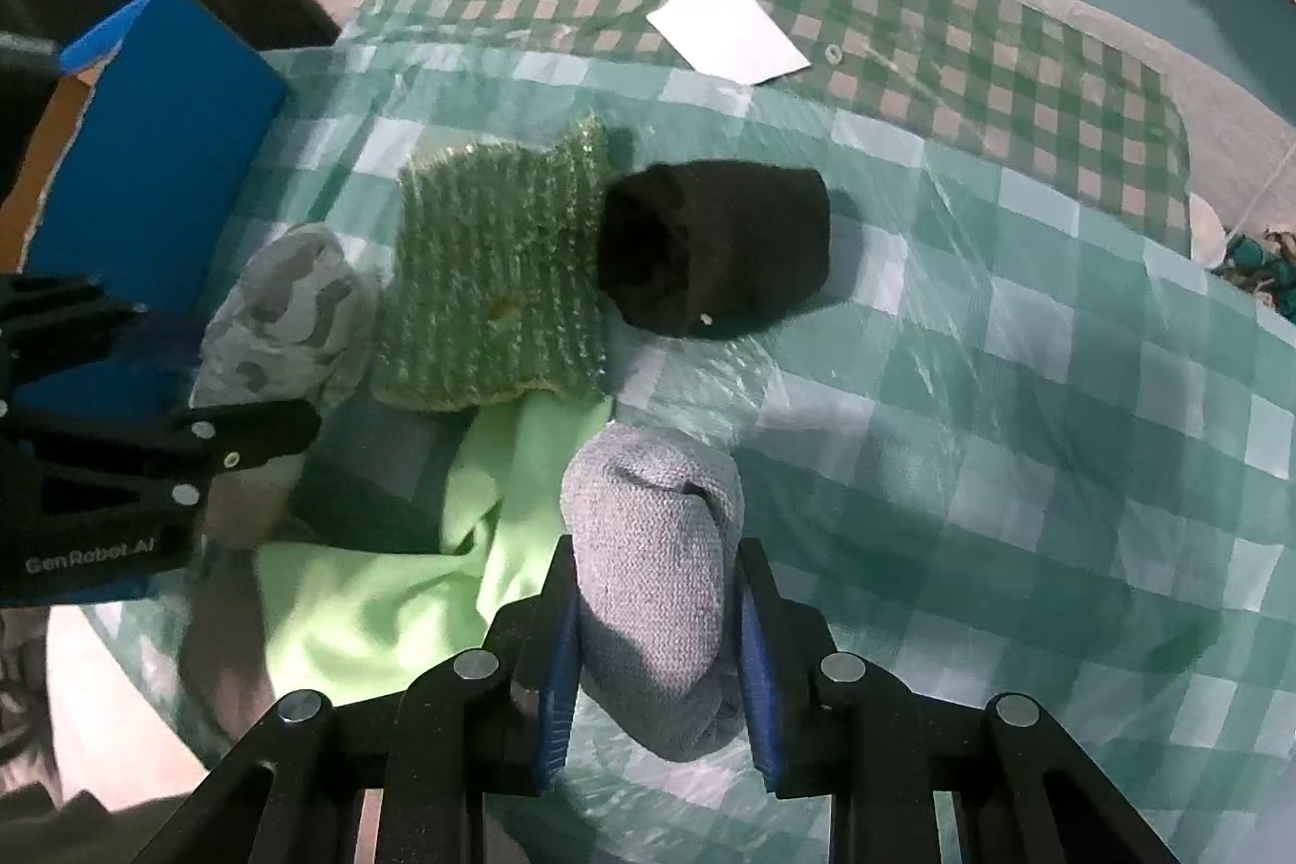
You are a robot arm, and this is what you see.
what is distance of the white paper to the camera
57.2cm.
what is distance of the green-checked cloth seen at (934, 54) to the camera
53.6cm.
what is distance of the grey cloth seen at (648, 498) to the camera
9.7cm.
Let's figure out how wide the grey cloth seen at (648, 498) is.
2.6cm.
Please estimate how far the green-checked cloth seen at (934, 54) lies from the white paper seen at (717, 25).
25.5cm.
